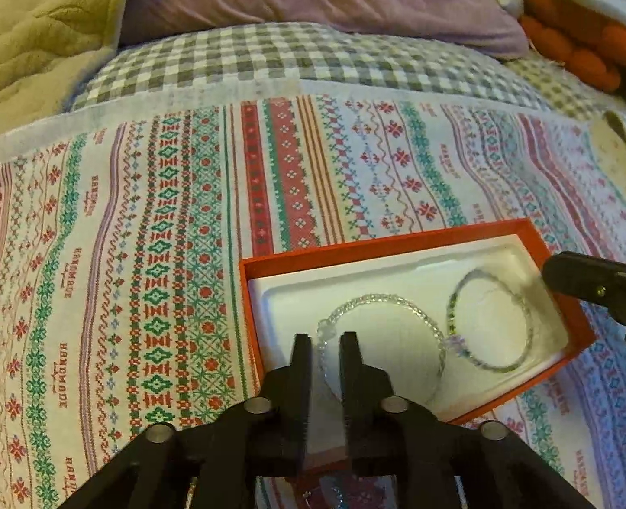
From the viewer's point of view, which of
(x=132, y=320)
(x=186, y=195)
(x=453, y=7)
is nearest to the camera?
(x=132, y=320)

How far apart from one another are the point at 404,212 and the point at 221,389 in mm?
170

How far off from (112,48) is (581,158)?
69.6 centimetres

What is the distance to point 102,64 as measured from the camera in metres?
0.319

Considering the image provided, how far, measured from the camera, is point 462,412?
121 mm

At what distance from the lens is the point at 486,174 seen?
0.822 feet

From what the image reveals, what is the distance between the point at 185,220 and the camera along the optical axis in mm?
208

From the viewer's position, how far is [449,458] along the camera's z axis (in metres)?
0.055

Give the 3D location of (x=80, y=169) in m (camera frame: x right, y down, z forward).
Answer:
(-0.217, -0.078, 0.223)

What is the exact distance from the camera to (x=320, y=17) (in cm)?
38.6

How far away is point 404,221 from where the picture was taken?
0.216m

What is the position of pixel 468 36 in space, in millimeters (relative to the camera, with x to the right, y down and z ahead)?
(280, -400, 416)

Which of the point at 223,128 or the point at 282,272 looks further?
the point at 223,128

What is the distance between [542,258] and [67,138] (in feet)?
1.395

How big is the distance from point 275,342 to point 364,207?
12.3 cm

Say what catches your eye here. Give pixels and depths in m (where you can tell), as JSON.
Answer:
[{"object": "checked blanket", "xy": [281, 54], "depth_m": 0.293}, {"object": "dark-beaded bracelet", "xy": [524, 312]}, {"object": "patterned cloth", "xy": [151, 223], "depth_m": 0.205}, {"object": "clear beaded bracelet", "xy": [381, 299]}]

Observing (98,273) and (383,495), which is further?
(98,273)

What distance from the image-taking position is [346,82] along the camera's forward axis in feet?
0.908
